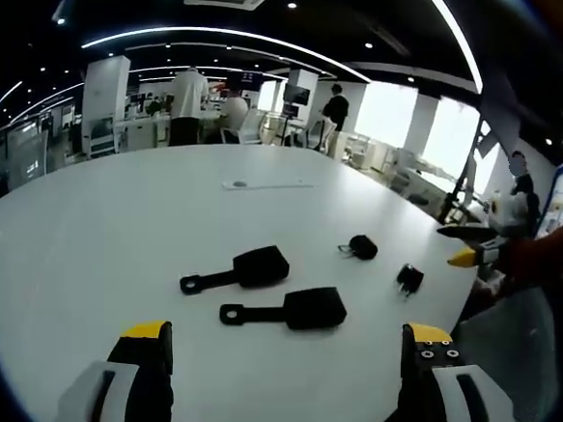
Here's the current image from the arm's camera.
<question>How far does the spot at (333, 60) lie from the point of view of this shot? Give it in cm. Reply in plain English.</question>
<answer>Around 390.1 cm.</answer>
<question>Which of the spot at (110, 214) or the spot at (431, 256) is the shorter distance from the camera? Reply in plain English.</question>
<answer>Looks like the spot at (110, 214).</answer>
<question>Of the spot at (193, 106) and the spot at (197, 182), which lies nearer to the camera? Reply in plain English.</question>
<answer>The spot at (197, 182) is closer to the camera.</answer>
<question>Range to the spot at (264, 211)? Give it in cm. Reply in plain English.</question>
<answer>Estimated at 47.7 cm.</answer>
